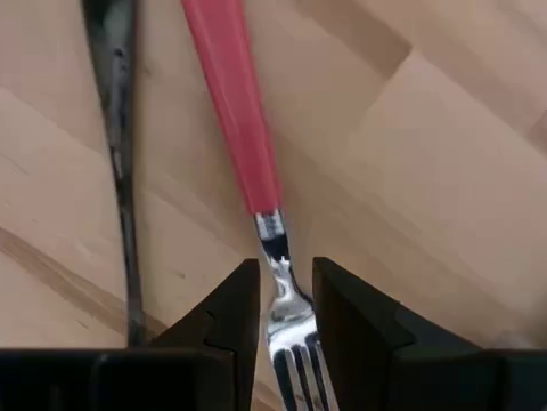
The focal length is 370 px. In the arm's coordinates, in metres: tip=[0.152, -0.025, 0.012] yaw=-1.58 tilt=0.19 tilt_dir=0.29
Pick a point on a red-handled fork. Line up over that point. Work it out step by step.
Red-handled fork: pixel (234, 109)
Where the gripper would land: (288, 249)
Gap right in the image ≈ -0.017 m
Gap up in the image ≈ 0.047 m
Image right, in the arm's axes = (cos(yaw), sin(yaw)) = (cos(-1.58), sin(-1.58)) = (-0.009, -1.000)
Image up, in the arm's axes = (-sin(yaw), cos(yaw)) = (1.000, -0.009)
Move = gap right * image right + gap up * image up = -0.017 * (-0.009, -1.000) + 0.047 * (1.000, -0.009) = (0.047, 0.017) m
Target = tip + move = (0.152, -0.025) + (0.047, 0.017) = (0.199, -0.008) m
Length of the move = sqrt(0.047^2 + 0.017^2) = 0.050 m
Lined up before the move (within 0.02 m)? 0.050 >= 0.02, so no
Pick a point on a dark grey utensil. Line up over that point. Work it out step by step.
Dark grey utensil: pixel (121, 148)
Where the gripper would land: (288, 249)
Gap right in the image ≈ -0.059 m
Gap up in the image ≈ 0.034 m
Image right, in the arm's axes = (cos(yaw), sin(yaw)) = (cos(-1.58), sin(-1.58)) = (-0.009, -1.000)
Image up, in the arm's axes = (-sin(yaw), cos(yaw)) = (1.000, -0.009)
Move = gap right * image right + gap up * image up = -0.059 * (-0.009, -1.000) + 0.034 * (1.000, -0.009) = (0.035, 0.059) m
Target = tip + move = (0.152, -0.025) + (0.035, 0.059) = (0.187, 0.034) m
Length of the move = sqrt(0.035^2 + 0.059^2) = 0.069 m
Lined up before the move (within 0.02 m)? 0.069 >= 0.02, so no
